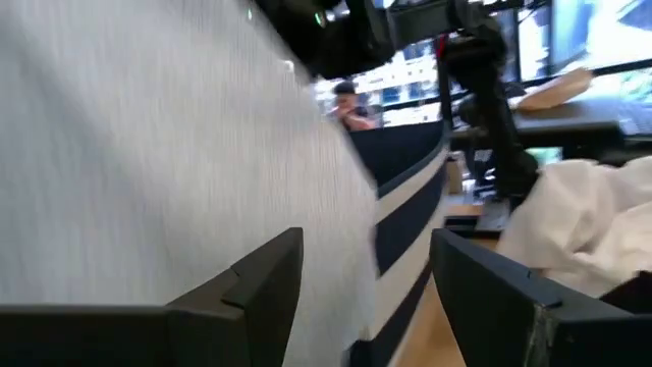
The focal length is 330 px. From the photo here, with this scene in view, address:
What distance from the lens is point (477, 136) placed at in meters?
1.005

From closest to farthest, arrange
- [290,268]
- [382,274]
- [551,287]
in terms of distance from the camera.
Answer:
[551,287]
[290,268]
[382,274]

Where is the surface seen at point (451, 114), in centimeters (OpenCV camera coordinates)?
(40.3, -23.7, 107.8)

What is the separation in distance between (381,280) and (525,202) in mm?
359

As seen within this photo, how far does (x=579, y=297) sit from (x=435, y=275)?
0.138ft

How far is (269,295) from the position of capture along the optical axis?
0.232 ft

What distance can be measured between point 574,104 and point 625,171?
2.433 ft

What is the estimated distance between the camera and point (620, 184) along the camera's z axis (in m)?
0.482

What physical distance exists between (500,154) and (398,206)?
0.999ft

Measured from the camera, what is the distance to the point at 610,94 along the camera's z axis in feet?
3.667

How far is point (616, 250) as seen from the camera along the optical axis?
1.308ft

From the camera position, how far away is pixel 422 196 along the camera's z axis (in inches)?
16.40

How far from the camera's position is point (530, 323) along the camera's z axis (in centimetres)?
5.9

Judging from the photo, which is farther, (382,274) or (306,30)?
(382,274)

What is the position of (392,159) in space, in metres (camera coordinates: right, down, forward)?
(0.120, -0.052, 0.621)

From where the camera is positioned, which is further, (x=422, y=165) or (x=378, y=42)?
(x=422, y=165)

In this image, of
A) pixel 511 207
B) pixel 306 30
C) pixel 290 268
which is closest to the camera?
pixel 290 268

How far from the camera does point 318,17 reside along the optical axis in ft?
0.909

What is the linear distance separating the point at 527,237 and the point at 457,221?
0.225 meters

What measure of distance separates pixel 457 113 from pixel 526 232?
24.86 inches

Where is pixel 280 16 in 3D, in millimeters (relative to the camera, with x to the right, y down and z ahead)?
(-37, -131, 252)

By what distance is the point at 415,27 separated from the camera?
366 millimetres

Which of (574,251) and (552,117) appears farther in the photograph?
(552,117)
